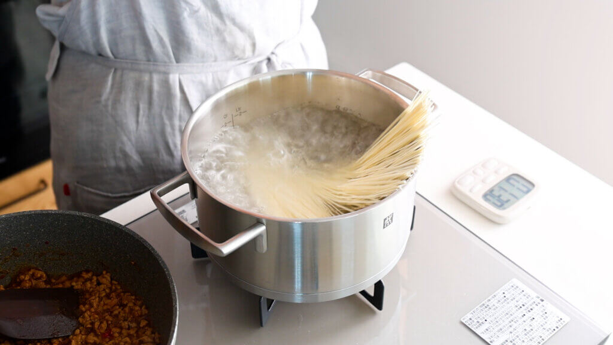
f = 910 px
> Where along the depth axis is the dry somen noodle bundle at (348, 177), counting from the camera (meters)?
~0.948 meters
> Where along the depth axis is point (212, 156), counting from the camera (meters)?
~0.975 meters
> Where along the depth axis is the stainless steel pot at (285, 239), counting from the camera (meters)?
~0.840 meters
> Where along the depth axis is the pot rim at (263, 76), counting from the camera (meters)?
~0.996 meters
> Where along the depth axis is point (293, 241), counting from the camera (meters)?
~0.839 meters
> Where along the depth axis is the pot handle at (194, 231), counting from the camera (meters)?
~0.847 meters
